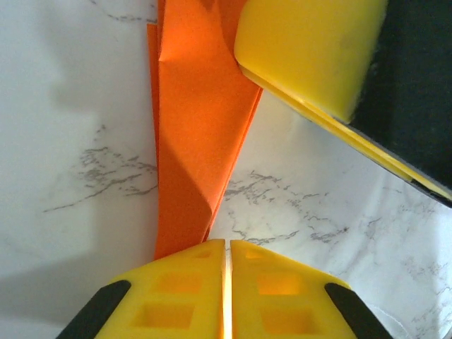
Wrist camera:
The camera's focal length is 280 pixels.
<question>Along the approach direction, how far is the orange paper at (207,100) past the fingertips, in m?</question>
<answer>I'd say 0.007 meters.</answer>
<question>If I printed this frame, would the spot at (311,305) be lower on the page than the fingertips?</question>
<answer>Yes.</answer>
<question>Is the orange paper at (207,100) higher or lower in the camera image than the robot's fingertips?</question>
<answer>The orange paper at (207,100) is higher in the camera image.</answer>
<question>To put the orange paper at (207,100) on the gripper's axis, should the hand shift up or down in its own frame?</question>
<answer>Move the gripper up.</answer>
